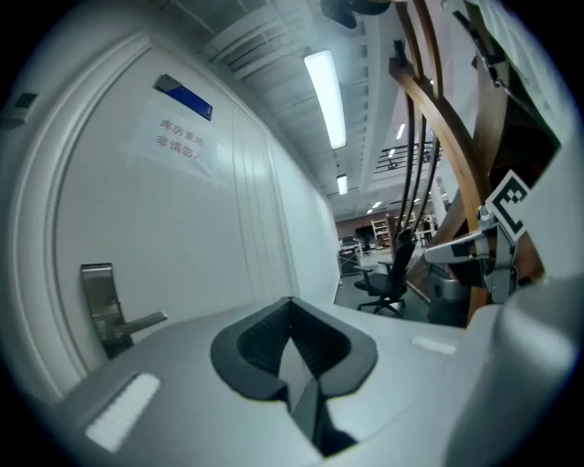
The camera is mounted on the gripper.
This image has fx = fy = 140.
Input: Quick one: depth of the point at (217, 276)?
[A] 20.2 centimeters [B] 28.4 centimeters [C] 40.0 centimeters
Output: C
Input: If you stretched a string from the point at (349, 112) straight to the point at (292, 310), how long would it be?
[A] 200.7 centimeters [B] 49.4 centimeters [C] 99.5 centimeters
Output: A
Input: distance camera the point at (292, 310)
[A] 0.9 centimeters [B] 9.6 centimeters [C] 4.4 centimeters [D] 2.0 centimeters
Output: B
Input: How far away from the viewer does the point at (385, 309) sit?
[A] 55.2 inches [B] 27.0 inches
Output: A
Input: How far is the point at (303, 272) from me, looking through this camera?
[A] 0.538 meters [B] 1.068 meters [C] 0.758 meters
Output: B
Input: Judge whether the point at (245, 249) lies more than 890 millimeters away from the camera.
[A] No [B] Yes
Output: A
